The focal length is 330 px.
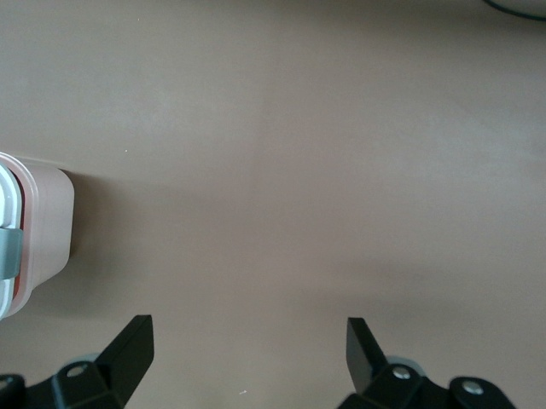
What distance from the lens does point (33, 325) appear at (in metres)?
0.614

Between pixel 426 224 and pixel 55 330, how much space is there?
0.718 meters

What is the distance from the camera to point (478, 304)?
2.006ft

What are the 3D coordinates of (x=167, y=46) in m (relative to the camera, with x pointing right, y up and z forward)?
(-0.184, 0.273, 0.561)

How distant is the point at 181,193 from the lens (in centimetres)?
58.8

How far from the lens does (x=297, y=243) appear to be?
598mm

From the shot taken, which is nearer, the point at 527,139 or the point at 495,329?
the point at 527,139

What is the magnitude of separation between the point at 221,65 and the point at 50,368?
650mm

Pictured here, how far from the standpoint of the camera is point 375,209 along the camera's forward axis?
59.2 cm

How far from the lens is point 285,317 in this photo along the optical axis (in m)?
0.613

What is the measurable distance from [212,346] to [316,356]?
0.653ft

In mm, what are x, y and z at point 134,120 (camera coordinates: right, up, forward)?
(-246, 149, 574)

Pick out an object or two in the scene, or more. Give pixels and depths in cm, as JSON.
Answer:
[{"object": "grey clip", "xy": [7, 251], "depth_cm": 43.1}]

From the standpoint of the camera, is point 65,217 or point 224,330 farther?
point 224,330

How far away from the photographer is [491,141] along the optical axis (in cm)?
57.9

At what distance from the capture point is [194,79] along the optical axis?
567 mm

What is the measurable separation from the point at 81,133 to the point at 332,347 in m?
0.599
